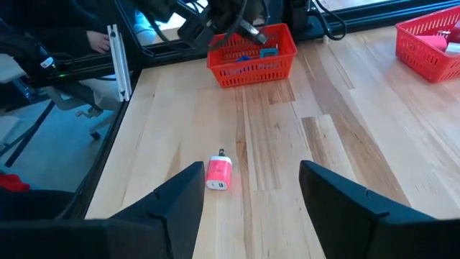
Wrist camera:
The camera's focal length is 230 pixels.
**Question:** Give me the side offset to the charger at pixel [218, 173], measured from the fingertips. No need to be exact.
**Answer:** left: 3 cm

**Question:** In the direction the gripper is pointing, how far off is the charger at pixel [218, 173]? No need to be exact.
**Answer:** 16 cm

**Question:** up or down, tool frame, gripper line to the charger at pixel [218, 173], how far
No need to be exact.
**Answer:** down: 10 cm

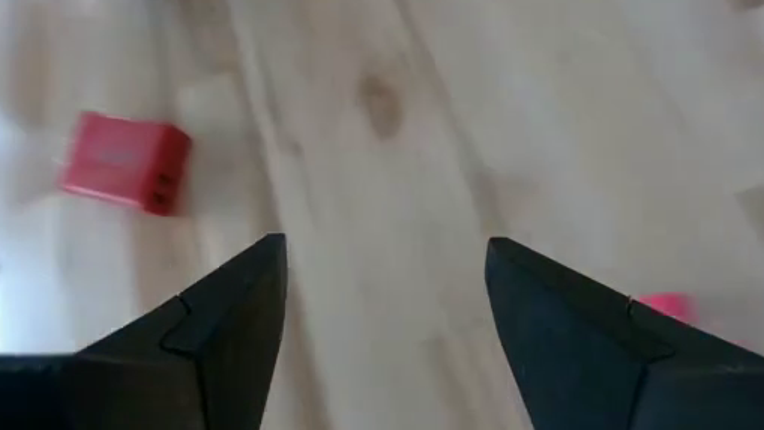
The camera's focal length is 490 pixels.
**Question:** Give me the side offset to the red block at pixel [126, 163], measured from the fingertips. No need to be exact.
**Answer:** left: 12 cm

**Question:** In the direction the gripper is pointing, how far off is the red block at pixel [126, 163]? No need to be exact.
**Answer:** 13 cm

